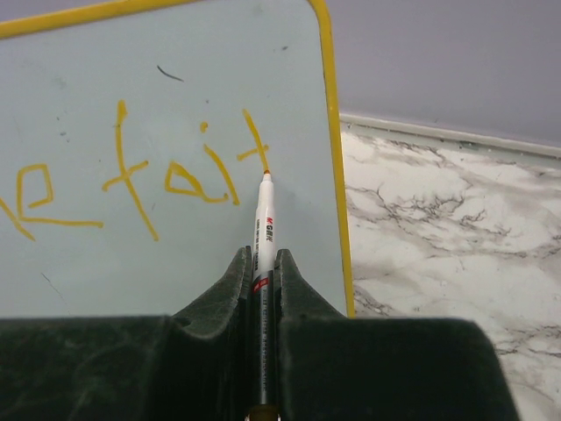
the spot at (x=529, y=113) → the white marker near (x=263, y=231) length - 418 millimetres
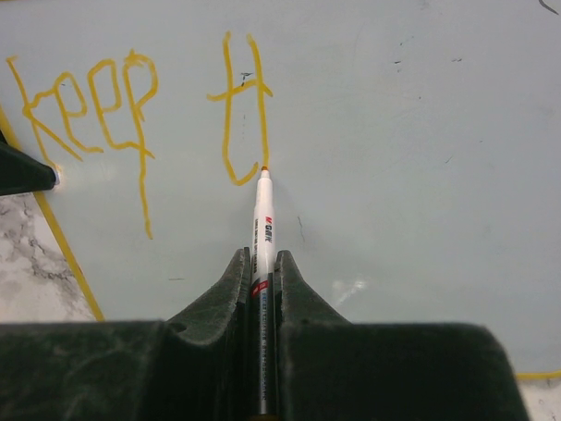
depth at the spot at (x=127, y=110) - 184 millimetres
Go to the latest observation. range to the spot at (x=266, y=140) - 184 millimetres
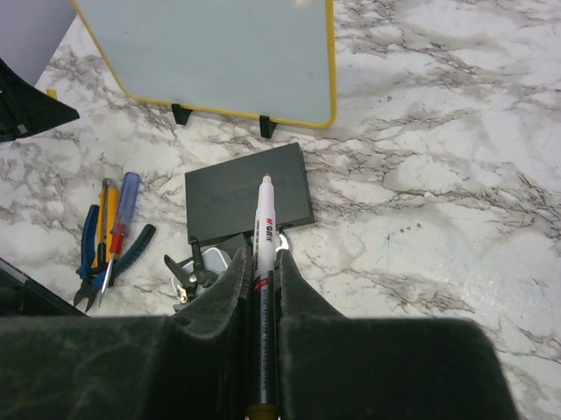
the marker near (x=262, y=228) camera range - 159 millimetres
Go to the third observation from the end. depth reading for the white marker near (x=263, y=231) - 152 millimetres
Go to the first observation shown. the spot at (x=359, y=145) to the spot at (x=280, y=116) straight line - 294 millimetres
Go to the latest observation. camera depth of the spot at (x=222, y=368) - 60 millimetres
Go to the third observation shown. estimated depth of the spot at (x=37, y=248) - 534 millimetres
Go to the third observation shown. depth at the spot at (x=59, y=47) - 662 millimetres
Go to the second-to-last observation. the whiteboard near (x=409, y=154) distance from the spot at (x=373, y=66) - 47 millimetres
